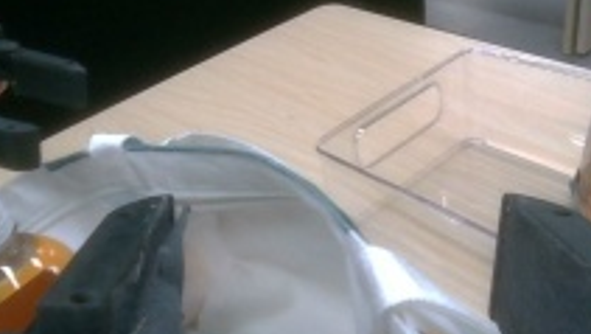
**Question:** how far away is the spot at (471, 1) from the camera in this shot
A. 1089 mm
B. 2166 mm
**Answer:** B

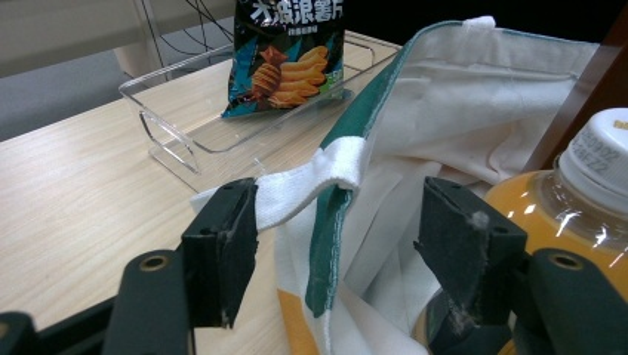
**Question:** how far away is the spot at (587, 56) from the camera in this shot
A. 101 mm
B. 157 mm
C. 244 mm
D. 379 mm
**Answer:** C

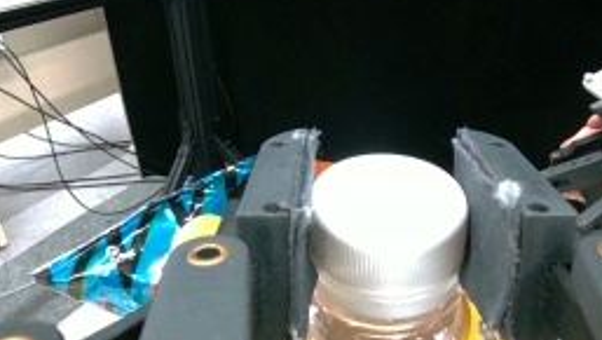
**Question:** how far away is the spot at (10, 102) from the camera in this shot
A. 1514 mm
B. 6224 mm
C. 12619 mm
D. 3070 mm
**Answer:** A

